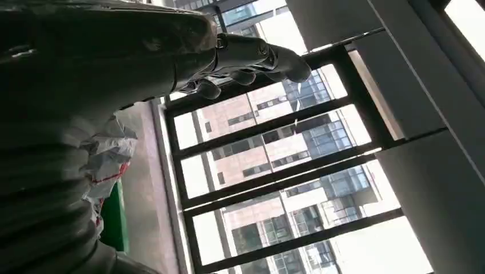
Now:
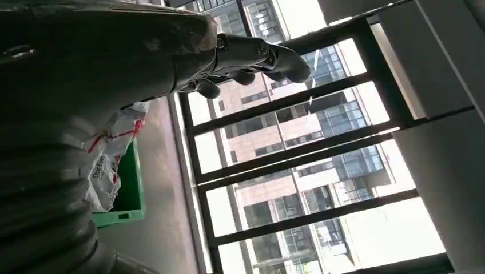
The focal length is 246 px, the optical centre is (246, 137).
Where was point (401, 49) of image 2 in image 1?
[378, 74]
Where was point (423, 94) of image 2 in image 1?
[401, 115]
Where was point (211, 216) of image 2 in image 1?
[198, 243]
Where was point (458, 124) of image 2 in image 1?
[435, 144]
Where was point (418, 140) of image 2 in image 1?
[400, 161]
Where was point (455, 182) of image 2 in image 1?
[437, 200]
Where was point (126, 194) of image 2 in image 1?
[109, 234]
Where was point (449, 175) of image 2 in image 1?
[430, 193]
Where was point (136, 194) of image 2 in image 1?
[119, 235]
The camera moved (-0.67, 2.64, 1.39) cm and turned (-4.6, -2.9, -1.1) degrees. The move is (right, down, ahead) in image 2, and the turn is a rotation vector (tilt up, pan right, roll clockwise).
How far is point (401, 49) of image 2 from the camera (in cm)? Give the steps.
Match in image 1: (378, 74)
Lens distortion: small
With the camera's turn undone = (378, 74) rotated by (4.6, 2.9, 1.1) degrees = (399, 53)
Parallax in y = 53 - 49 = 4 px, too small to triangulate
Estimated depth ≈ 196.5 cm
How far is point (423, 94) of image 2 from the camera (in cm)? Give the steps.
Match in image 1: (401, 115)
Lens distortion: small
With the camera's turn undone = (401, 115) rotated by (4.6, 2.9, 1.1) degrees = (421, 97)
Parallax in y = 97 - 94 = 3 px, too small to triangulate
Estimated depth ≈ 182.5 cm
